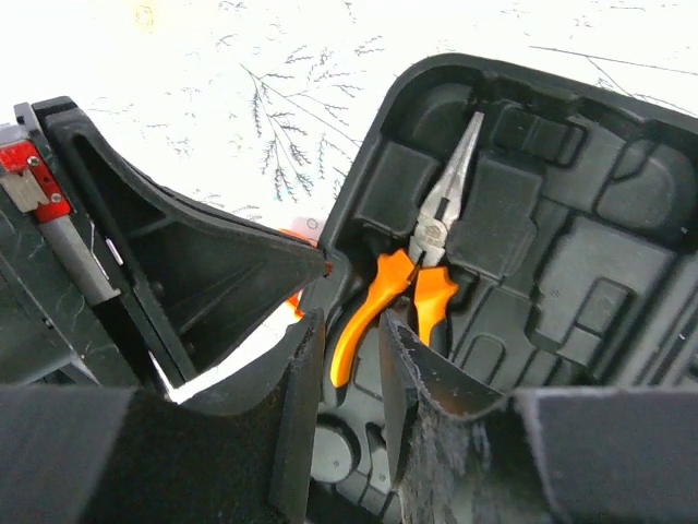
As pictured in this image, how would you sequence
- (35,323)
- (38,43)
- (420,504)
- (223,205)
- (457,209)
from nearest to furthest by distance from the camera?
(420,504), (35,323), (457,209), (223,205), (38,43)

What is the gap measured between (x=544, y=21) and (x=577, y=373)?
161 millimetres

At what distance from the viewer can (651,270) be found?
6.54 inches

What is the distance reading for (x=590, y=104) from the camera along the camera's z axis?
6.69 inches

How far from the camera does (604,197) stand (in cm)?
18.8

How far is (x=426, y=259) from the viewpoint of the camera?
0.203m

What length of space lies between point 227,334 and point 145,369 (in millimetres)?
36

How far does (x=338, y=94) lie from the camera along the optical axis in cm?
23.1

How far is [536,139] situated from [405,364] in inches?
5.82

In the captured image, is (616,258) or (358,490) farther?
(358,490)

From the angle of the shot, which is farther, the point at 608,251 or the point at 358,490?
the point at 358,490

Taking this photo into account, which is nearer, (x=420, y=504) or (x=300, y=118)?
(x=420, y=504)

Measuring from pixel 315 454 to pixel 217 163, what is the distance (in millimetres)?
183

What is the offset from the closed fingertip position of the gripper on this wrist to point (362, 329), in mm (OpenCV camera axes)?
(6, 13, 67)

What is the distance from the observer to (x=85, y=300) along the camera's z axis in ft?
0.405

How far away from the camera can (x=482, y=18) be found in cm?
20.2

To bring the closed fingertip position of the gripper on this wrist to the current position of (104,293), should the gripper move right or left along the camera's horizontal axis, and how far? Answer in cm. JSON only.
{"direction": "left", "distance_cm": 7.5}

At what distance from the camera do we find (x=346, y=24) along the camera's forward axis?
22.5 centimetres

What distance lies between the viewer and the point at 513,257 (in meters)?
0.187

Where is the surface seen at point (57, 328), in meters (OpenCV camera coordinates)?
(-0.084, 0.017, 0.121)

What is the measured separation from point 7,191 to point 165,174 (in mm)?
184

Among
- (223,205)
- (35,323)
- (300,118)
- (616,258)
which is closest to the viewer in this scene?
(35,323)

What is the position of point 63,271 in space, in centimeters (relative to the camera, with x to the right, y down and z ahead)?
(-7.9, 0.1, 11.6)

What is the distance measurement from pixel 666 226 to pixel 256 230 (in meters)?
0.173

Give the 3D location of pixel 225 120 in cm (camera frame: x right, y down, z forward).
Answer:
(-7.7, -8.8, 25.7)

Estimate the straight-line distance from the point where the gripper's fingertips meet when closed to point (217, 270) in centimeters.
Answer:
5.7

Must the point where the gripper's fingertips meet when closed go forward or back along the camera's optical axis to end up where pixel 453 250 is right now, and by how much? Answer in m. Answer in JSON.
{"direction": "forward", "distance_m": 0.045}
